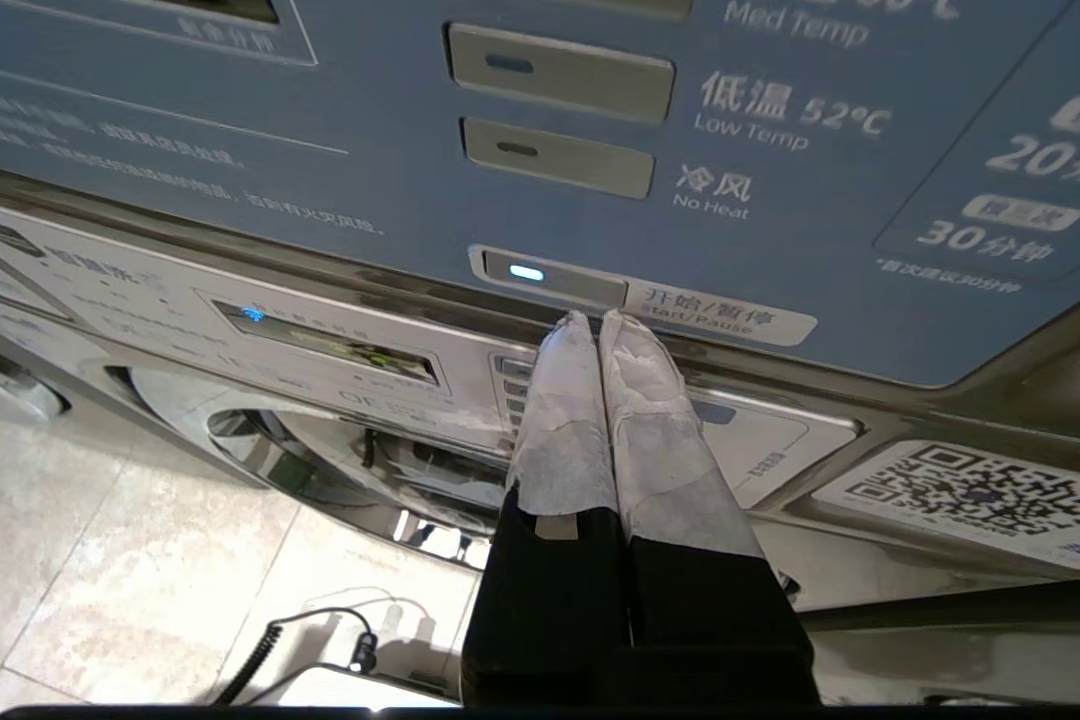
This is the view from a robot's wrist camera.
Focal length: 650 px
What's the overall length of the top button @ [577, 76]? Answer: About 1.1 inches.
